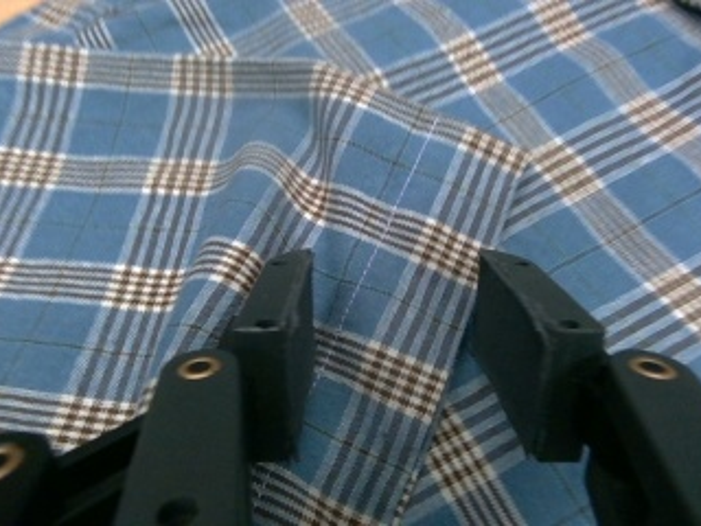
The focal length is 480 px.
[request] Checking: how far is the surface at column 656, row 393 from the surface at column 575, row 36?
1. 124 mm
2. 64 mm
[reply] 1
[request] How much is the distance from the surface at column 307, row 294 to the surface at column 55, row 64?
1. 261 mm
2. 399 mm
3. 171 mm
4. 112 mm
[reply] 4
[request] Next, the distance between the surface at column 79, row 161 and the surface at column 634, row 198.
1. 151 mm
2. 104 mm
[reply] 1
[request] Give the depth of the surface at column 55, row 64 relative to the camera.
1. 203 mm
2. 62 mm
3. 137 mm
4. 92 mm
[reply] 3
[request] I wonder if the surface at column 656, row 393 is further away from the camera than the surface at column 79, row 161.
1. Yes
2. No
[reply] 2
[request] What is the distance between the camera and the surface at column 634, row 198?
1. 243 mm
2. 121 mm
[reply] 2
[request] How far from the camera would you say the surface at column 307, row 294 is?
1. 54 mm
2. 88 mm
[reply] 2
